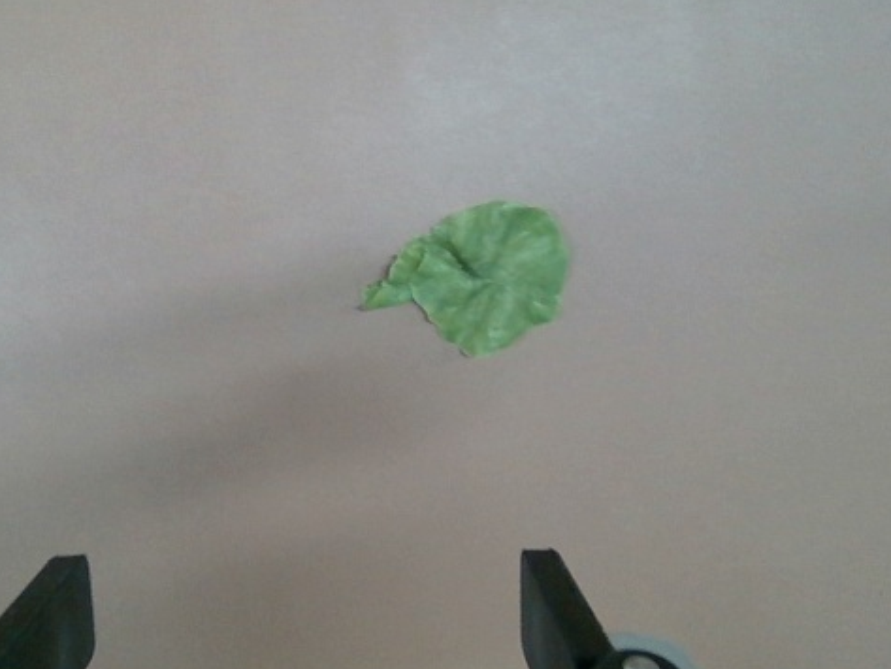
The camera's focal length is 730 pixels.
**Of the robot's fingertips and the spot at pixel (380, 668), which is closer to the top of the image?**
the robot's fingertips

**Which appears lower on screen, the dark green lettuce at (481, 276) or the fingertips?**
the fingertips

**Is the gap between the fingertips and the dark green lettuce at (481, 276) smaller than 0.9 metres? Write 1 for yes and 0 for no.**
1

